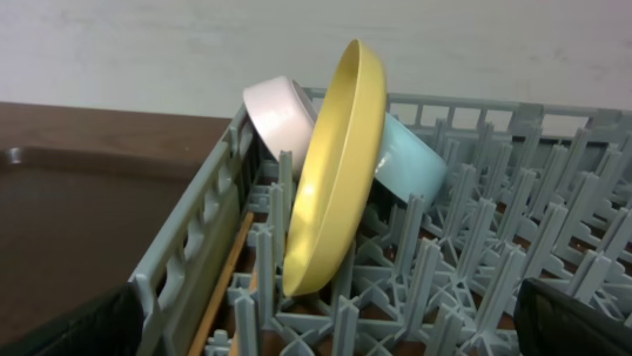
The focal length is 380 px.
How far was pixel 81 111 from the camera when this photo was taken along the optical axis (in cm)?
62.1

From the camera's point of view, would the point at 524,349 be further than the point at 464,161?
No

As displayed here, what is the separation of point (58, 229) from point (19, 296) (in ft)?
0.275

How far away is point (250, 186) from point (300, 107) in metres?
0.105

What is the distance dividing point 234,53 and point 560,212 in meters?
0.473

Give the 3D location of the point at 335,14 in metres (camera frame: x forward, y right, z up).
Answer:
(0.536, 0.028, 0.231)

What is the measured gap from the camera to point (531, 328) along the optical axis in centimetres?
8.6

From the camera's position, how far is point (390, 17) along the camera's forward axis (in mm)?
533

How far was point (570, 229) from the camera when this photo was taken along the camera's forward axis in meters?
0.351

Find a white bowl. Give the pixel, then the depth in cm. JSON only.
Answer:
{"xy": [281, 115], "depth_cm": 36.4}

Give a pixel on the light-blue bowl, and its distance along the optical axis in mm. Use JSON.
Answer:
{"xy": [411, 159], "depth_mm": 319}

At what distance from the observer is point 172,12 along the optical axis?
0.549 metres

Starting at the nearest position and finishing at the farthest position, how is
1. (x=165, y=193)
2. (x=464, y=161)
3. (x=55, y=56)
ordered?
(x=165, y=193) → (x=464, y=161) → (x=55, y=56)

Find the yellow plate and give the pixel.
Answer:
(330, 178)

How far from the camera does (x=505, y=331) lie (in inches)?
10.77

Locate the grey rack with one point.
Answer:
(478, 259)

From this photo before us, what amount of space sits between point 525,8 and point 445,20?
0.107 m

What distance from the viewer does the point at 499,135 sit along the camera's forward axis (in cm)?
47.1

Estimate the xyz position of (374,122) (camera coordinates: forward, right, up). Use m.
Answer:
(0.194, 0.030, 0.028)

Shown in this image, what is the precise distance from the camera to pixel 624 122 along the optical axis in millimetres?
453

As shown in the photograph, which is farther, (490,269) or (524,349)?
(490,269)
